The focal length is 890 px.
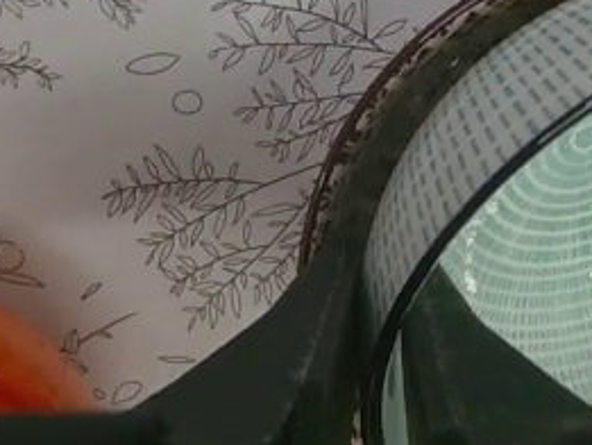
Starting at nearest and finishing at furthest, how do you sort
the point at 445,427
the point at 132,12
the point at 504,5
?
the point at 445,427, the point at 504,5, the point at 132,12

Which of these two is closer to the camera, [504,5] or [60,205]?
[504,5]

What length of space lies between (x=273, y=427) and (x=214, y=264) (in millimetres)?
142

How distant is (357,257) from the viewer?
133 mm

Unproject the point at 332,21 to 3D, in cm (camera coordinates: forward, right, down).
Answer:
(19.5, 0.8, -4.4)

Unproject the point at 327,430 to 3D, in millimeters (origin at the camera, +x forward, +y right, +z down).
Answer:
(103, 4, 23)

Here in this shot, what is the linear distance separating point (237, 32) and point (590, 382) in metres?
0.104

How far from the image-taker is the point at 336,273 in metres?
0.125

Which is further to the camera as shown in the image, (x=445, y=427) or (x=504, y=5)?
(x=504, y=5)

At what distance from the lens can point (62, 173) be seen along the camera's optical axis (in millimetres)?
205

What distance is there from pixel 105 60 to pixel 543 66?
0.115 metres

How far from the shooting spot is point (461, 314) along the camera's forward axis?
0.108 meters

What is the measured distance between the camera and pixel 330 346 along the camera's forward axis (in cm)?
10.3

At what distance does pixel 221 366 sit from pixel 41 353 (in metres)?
0.099

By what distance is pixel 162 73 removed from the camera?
0.197 meters

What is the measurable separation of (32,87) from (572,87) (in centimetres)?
13.1

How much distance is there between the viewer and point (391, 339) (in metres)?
0.116

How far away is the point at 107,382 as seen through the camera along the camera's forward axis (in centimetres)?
22.4

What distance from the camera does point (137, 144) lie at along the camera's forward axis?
203 millimetres

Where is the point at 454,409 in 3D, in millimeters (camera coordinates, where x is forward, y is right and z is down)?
(79, 14, 17)

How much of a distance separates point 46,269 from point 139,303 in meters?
0.023

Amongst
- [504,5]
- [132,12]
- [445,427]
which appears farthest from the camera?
[132,12]
